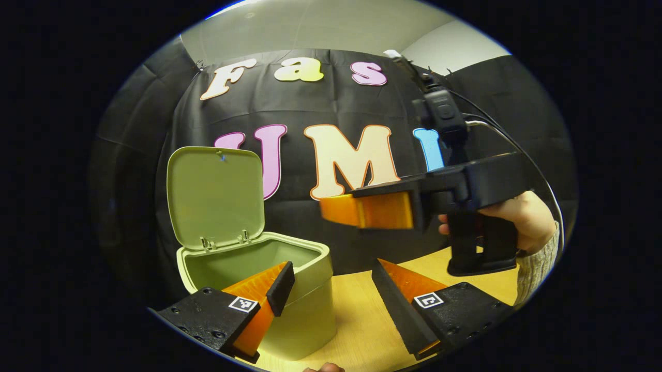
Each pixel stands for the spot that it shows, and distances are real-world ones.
Measured point to point, the point at (250, 146) and the point at (251, 228) are 14 inches apart.
Measured point to point, the point at (365, 111) and the point at (313, 281) are 27 inches apart.
Measured point to point, the point at (237, 254) and the point at (193, 148) are 9 inches apart.
Relative to the point at (251, 228), the point at (363, 68) is further back by 13 inches.
Comparing the point at (250, 146) with the point at (365, 111), the object at greater depth is the point at (365, 111).
The depth of the point at (193, 148) is 7 inches.
For the point at (313, 281) versus the point at (237, 254), the deeper object is the point at (237, 254).
